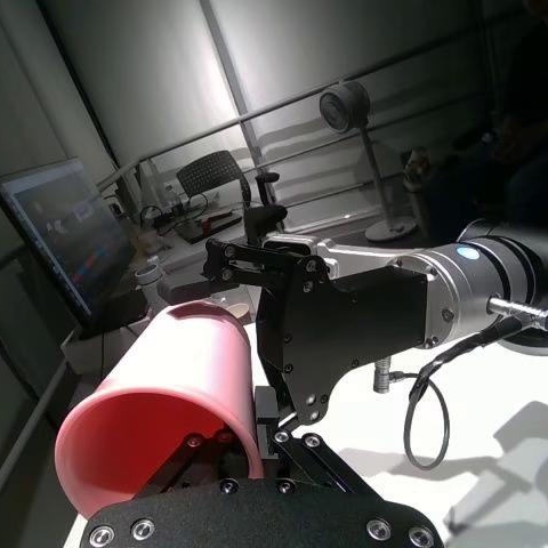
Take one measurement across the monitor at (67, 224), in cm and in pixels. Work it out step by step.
Real size ≈ 36.4 cm
Endpoints: (30, 169), (113, 291)
Size in the image = sqrt((113 - 30)^2 + (291 - 169)^2) = 148 px
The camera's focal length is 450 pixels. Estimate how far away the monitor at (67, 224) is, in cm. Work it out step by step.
Distance = focal length * real size / size in the image = 450 * 36.4 / 148 = 110.7 cm
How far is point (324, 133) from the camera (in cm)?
309.3
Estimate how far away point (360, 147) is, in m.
3.095
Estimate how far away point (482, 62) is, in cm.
270.4
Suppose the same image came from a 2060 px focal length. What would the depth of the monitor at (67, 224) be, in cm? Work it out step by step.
Distance = focal length * real size / size in the image = 2060 * 36.4 / 148 = 506.6 cm
